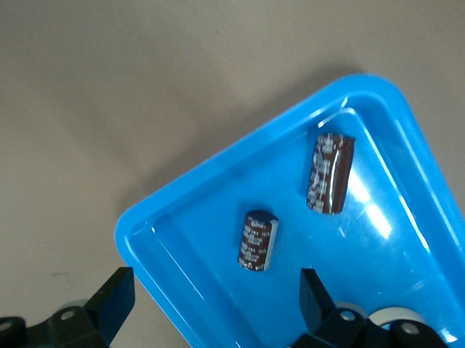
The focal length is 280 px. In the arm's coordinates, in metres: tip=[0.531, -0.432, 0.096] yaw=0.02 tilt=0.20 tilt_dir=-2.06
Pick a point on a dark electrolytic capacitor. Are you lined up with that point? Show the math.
Dark electrolytic capacitor: at (260, 225)
Going straight down, the gripper lands at: (234, 215)
Error right in the picture ≈ 0.024 m
Error up in the picture ≈ 0.004 m
Picture right, in the arm's axes = (cos(yaw), sin(yaw)) = (cos(0.02), sin(0.02)) = (1.000, 0.020)
Picture up, in the arm's axes = (-sin(yaw), cos(yaw)) = (-0.020, 1.000)
Move = error right × picture right + error up × picture up = 0.024 × (1.000, 0.020) + 0.004 × (-0.020, 1.000) = (0.024, 0.004) m
New position = tip + move = (0.531, -0.432) + (0.024, 0.004) = (0.555, -0.428) m
Length of the move = √(0.024² + 0.004²) = 0.024 m
Lined up (within 0.02 m)? 0.024 ≥ 0.02, so no
